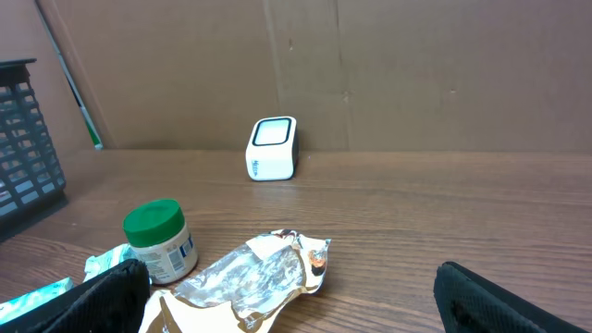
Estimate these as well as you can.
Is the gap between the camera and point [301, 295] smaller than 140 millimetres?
no
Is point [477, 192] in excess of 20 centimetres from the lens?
yes
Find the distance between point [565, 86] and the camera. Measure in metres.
0.464 metres
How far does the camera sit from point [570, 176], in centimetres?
43.8 centimetres
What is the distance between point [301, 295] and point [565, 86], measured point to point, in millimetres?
513 millimetres
